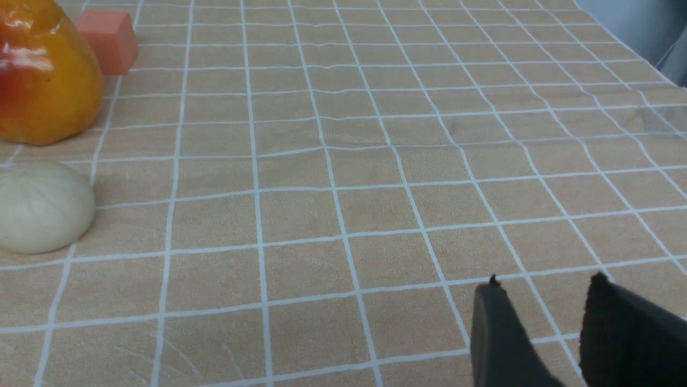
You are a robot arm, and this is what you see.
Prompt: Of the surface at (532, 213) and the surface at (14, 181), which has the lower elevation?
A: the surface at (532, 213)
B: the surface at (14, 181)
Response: A

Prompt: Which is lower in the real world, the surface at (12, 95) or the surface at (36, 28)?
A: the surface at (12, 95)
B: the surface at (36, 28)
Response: A

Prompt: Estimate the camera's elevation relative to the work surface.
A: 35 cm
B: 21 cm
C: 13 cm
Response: B

